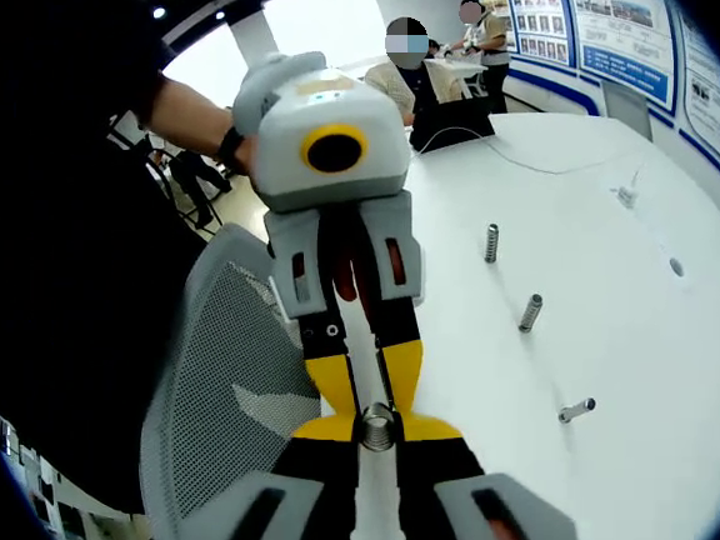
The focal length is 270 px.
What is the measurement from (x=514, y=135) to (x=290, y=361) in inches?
28.27

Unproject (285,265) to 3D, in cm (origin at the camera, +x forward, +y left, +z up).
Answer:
(13.5, 3.9, 0.3)

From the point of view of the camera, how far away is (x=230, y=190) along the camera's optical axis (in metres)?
3.132

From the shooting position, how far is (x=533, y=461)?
15.6cm

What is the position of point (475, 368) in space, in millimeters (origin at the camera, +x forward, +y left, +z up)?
(241, -120, -101)

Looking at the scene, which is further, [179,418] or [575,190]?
[575,190]

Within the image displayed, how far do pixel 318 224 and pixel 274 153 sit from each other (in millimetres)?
52

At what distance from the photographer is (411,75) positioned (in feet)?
2.941

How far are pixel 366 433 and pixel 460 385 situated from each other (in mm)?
176

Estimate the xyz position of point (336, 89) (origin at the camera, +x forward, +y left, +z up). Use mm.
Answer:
(89, 11, 74)

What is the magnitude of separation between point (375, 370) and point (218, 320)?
0.615 ft

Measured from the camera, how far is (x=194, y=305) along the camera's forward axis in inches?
9.66

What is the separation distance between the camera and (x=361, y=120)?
0.298ft

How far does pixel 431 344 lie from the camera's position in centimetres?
27.4

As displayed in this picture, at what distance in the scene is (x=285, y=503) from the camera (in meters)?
0.042

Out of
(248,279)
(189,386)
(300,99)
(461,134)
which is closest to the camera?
(300,99)

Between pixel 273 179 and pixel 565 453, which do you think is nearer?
pixel 273 179

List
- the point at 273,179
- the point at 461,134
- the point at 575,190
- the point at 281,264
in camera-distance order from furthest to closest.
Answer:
the point at 461,134
the point at 575,190
the point at 281,264
the point at 273,179

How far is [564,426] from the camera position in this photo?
0.164 meters

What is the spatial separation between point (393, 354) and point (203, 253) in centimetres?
25.9

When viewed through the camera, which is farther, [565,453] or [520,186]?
[520,186]

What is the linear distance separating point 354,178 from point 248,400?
262 mm

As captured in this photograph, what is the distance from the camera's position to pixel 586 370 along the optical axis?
18.8cm
